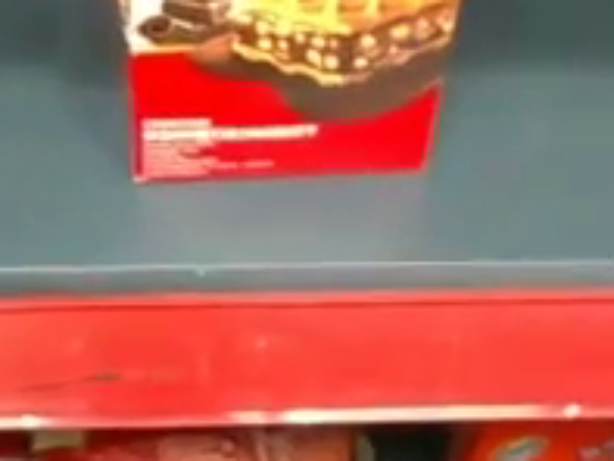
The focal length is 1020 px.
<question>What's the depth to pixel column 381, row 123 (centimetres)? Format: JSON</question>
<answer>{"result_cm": 32.4}</answer>
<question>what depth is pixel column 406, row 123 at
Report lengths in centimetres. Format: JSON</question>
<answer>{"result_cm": 32.6}</answer>
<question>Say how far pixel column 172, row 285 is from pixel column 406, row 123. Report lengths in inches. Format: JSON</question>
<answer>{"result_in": 3.6}</answer>
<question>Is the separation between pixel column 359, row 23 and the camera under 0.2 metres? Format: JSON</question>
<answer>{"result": false}</answer>
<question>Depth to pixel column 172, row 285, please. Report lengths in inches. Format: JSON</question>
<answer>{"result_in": 11.5}</answer>
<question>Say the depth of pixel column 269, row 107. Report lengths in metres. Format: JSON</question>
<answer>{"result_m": 0.310}</answer>
